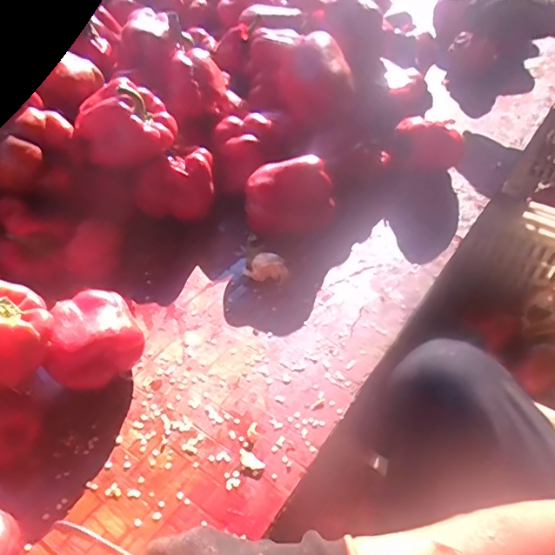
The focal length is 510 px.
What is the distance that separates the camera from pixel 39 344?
0.421 m

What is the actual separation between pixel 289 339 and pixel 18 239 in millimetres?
314

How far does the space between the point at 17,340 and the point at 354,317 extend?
33.2cm

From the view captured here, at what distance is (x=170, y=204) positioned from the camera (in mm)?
632

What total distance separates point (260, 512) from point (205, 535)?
9.4 centimetres

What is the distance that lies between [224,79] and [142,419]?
0.478 metres

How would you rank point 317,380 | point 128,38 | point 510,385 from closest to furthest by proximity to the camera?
point 510,385
point 317,380
point 128,38

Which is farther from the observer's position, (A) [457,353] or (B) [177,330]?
(B) [177,330]

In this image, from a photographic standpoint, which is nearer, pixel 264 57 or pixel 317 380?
pixel 317 380

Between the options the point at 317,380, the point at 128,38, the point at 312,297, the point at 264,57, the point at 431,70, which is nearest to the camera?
the point at 317,380

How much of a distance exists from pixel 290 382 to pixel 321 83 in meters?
0.404

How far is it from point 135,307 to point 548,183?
1.036 metres

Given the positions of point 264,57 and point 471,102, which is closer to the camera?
point 264,57

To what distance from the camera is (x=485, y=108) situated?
1.036 meters

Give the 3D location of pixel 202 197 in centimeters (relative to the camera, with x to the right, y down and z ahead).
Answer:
(-9.4, -10.0, 63.2)

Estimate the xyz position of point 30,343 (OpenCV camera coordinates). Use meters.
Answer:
(-0.204, 0.054, 0.416)

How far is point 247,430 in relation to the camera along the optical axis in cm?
46.7

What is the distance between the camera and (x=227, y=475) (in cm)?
43.8

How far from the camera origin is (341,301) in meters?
0.578

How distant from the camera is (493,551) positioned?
0.294m

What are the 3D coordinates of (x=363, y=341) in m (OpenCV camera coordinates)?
(0.091, 0.068, 0.539)

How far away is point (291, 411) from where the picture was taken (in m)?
0.483

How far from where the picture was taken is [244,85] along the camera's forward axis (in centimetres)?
82.3
